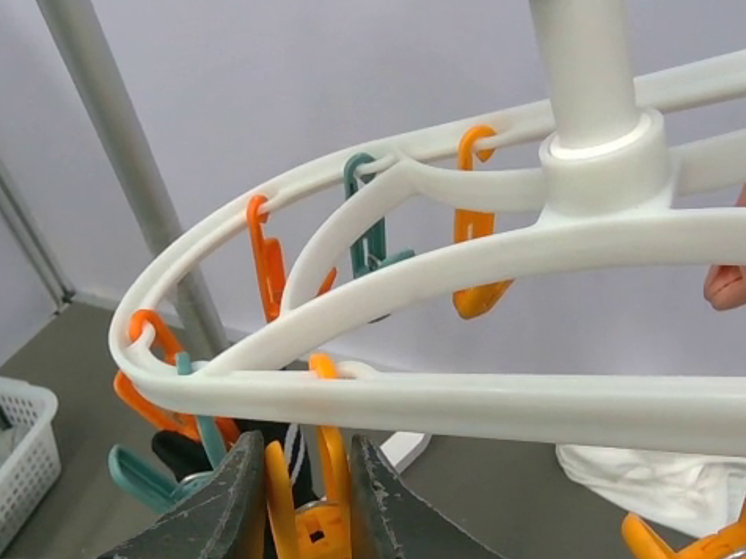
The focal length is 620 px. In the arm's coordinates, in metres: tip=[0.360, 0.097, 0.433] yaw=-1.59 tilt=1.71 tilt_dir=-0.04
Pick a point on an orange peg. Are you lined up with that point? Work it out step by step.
Orange peg: at (324, 515)
Where the gripper would land, going straight down: (310, 448)
Error right in the picture ≈ 0.001 m
Error up in the picture ≈ -0.011 m
Picture right, in the arm's axes = (cos(yaw), sin(yaw)) = (cos(-1.59), sin(-1.59)) = (-0.019, -1.000)
Picture up, in the arm's axes = (-sin(yaw), cos(yaw)) = (1.000, -0.019)
Move = error right × picture right + error up × picture up = 0.001 × (-0.019, -1.000) + (-0.011) × (1.000, -0.019) = (-0.011, -0.001) m
Target = tip + move = (0.360, 0.097) + (-0.011, -0.001) = (0.349, 0.096) m
Length of the move = √((-0.011)² + (-0.001)²) = 0.011 m
Lined up (within 0.02 m)? 0.011 < 0.02, so yes
